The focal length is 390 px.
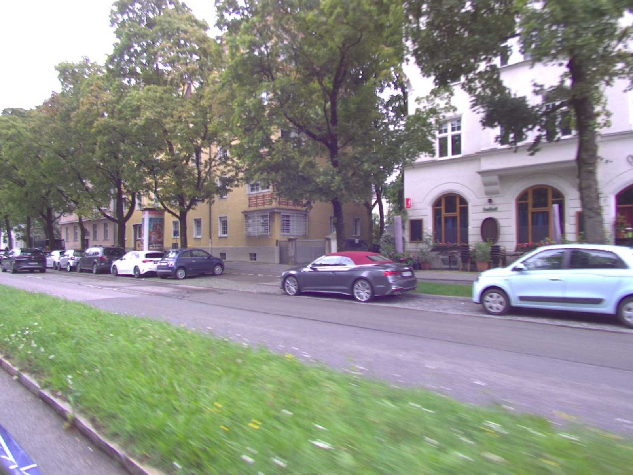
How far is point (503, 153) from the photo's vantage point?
17.5 metres

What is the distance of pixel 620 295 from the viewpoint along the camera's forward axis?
7.52 meters

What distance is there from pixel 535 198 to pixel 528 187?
535mm

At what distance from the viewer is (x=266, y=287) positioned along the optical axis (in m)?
16.0

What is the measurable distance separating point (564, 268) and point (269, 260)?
2161cm

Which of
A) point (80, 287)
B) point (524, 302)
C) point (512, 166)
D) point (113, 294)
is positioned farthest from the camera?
point (512, 166)

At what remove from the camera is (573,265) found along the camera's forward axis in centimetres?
827

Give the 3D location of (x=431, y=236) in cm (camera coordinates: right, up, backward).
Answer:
(583, 8, -2020)

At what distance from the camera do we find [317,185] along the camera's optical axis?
14067 millimetres

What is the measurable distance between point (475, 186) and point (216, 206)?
20699 mm

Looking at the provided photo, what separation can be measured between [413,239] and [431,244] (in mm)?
1009

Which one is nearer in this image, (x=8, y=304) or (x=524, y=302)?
(x=8, y=304)

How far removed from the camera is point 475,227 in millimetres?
18788

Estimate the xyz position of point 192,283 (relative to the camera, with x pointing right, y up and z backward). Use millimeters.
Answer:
(-5657, -2048, -17898)

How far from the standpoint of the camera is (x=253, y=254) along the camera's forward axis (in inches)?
1145

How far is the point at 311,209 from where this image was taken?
28.5 meters

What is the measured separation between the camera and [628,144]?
15174 mm

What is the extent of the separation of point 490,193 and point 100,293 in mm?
16627

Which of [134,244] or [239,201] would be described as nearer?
[239,201]

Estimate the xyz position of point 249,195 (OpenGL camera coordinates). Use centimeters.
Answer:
(-510, 306, -2969)

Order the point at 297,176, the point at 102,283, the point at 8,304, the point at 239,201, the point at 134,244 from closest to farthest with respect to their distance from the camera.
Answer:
the point at 8,304 < the point at 297,176 < the point at 102,283 < the point at 239,201 < the point at 134,244

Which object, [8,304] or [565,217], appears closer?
[8,304]

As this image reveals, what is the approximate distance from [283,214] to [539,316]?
21.2 m
